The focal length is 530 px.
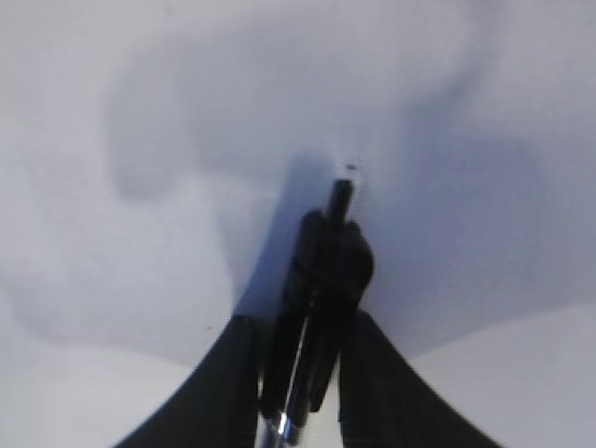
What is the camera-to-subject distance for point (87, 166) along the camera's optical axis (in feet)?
0.335

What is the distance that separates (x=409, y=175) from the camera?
0.101m

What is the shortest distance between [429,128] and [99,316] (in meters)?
0.080

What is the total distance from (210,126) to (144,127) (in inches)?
0.47

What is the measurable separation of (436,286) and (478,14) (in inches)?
2.11

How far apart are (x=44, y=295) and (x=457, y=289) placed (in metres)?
0.088

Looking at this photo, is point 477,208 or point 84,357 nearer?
point 477,208

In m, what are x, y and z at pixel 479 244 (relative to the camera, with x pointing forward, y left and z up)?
(0.107, -0.036, -0.004)

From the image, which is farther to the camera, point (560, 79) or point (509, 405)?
point (509, 405)

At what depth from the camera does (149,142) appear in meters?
0.099

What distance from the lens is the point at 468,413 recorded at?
5.12 inches

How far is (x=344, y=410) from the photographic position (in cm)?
11.5

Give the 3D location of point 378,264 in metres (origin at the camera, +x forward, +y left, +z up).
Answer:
(0.110, -0.017, -0.008)

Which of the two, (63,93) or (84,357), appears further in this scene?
(84,357)

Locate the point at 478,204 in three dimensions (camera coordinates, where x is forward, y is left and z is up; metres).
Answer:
(0.103, -0.035, 0.004)

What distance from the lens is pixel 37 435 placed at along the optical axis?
138 millimetres

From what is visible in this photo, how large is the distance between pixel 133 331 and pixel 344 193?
2.27 inches

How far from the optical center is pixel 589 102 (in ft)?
0.306

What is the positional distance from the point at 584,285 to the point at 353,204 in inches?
2.03

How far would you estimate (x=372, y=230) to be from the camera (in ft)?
0.350

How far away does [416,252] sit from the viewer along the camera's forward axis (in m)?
0.109
